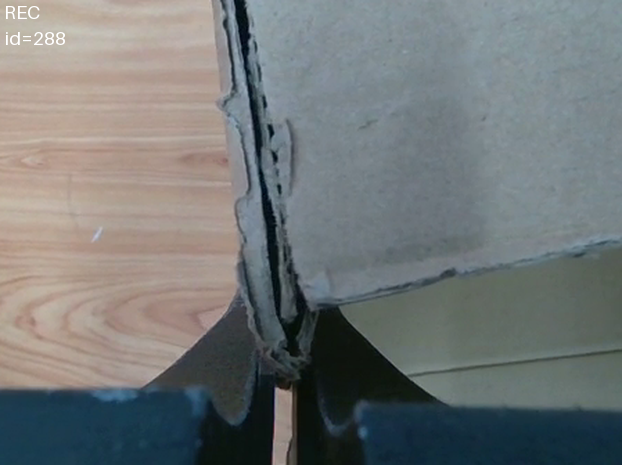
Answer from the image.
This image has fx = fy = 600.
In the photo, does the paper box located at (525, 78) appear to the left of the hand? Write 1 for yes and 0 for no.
0

